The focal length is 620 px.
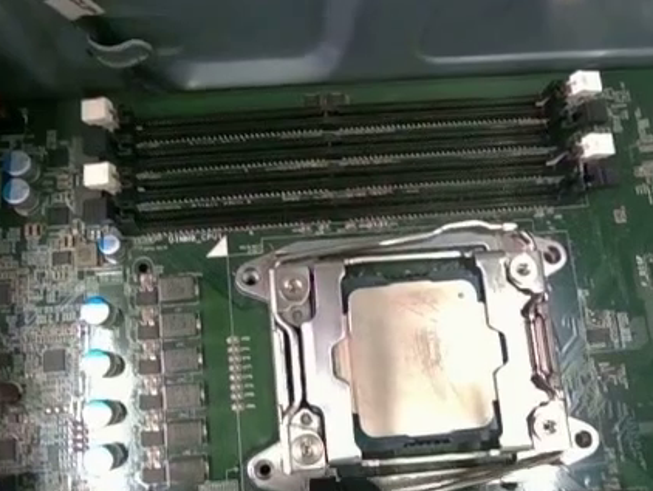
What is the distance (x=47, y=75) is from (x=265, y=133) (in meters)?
0.068

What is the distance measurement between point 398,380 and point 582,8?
11.9 cm

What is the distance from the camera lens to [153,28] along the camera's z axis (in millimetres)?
175

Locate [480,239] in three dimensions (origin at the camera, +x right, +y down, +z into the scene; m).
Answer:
(0.047, -0.002, 0.192)

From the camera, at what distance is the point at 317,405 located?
17.2 cm

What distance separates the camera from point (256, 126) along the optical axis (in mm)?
194

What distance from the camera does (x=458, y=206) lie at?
0.638 feet

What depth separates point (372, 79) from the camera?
0.675ft

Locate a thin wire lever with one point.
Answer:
(429, 236)

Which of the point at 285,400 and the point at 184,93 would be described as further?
the point at 184,93

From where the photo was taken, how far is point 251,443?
0.569 ft

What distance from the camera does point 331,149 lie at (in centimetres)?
19.4

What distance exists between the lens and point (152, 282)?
18.2 centimetres

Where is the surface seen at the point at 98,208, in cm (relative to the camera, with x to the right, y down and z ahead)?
(-6.3, -1.0, 16.7)

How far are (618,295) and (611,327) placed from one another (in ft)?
0.035

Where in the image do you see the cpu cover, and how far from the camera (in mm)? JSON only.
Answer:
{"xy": [308, 346], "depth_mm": 176}

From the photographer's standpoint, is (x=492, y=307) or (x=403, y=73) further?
(x=403, y=73)

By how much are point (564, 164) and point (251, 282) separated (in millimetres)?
103
